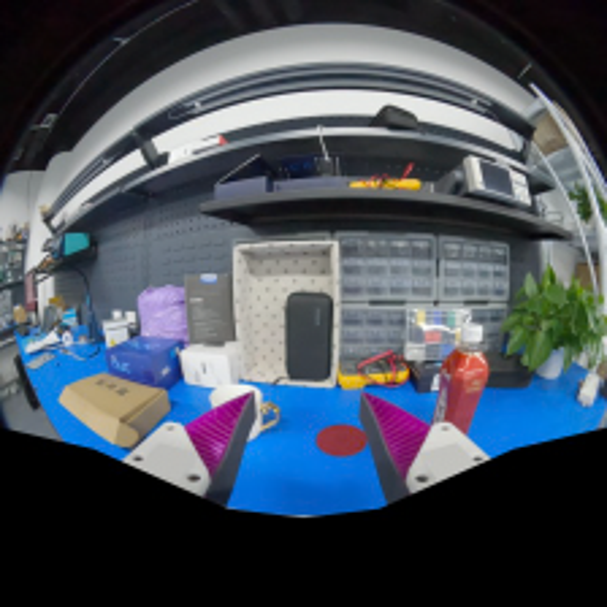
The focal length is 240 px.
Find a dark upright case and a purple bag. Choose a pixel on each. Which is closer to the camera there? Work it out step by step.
Dark upright case: pixel (307, 337), depth ~ 55.0 cm
Purple bag: pixel (163, 312), depth ~ 62.4 cm
Comparison: 55.0 < 62.4
Closer: dark upright case
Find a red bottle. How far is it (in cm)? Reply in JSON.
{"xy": [464, 383], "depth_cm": 21.3}
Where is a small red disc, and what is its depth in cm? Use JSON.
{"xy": [340, 437], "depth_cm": 36.0}
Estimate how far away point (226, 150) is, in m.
0.572
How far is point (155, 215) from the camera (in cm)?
87.6
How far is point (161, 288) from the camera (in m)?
0.655
